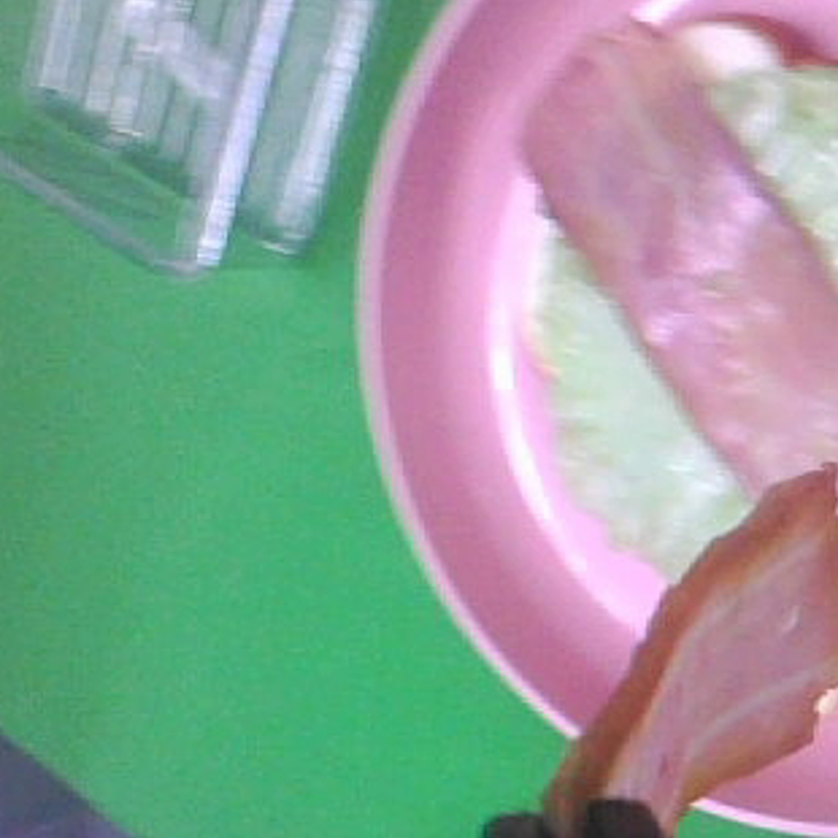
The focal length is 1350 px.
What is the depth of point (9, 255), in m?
0.439
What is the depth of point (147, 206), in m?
0.389
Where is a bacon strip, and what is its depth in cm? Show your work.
Location: (720, 282)
Edges: (651, 356), (813, 246)
Span in the image = √((813 − 651)² + (356 − 246)²) = 196 px
Physical span ≈ 4.1 cm
Distance = focal length × physical span / span in the image = 1350 × 4.1 / 196 = 28.2 cm
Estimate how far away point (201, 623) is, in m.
0.420
